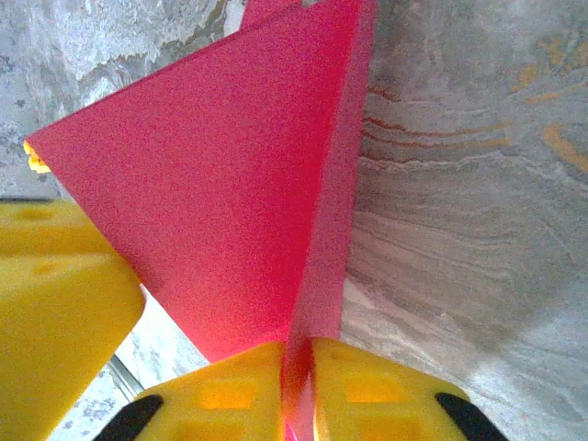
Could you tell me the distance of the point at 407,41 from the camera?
8.4cm

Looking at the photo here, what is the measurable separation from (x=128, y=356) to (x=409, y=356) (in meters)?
0.454

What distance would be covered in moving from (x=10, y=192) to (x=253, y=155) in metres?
0.601

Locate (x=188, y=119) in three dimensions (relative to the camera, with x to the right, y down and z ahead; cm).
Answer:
(-2.7, -2.5, 9.0)

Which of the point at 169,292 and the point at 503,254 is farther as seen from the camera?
the point at 169,292

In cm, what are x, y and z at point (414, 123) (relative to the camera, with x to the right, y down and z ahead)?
(2.9, -2.4, 8.8)

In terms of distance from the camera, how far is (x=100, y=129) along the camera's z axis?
0.301ft

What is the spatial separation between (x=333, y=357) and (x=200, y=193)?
52mm

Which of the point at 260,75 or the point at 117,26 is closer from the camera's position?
the point at 260,75

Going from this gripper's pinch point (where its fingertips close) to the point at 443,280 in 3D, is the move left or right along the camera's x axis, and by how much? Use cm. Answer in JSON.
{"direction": "right", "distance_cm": 3.7}

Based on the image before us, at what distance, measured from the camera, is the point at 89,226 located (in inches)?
3.80

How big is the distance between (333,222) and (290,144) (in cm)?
2.4

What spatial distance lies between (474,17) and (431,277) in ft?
0.199

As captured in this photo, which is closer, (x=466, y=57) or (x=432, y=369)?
(x=466, y=57)

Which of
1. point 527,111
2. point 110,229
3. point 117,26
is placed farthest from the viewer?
point 117,26

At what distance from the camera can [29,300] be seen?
0.061 m

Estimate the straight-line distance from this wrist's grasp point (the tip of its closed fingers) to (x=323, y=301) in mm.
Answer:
17

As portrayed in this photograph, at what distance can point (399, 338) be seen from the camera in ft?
0.356

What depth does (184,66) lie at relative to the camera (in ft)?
0.282

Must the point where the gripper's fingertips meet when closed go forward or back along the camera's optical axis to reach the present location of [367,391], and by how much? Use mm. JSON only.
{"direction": "back", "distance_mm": 21}

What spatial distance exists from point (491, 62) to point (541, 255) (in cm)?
4.1

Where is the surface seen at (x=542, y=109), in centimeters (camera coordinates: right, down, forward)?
(4.7, -2.1, 6.7)

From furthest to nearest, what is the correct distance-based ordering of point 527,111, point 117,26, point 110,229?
point 117,26, point 110,229, point 527,111

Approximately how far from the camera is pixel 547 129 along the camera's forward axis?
6.8 centimetres

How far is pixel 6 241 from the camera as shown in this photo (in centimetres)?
9.0

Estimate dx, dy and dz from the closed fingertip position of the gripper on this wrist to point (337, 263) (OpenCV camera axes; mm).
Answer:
(12, -23, 15)

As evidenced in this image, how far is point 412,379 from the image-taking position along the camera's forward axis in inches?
2.70
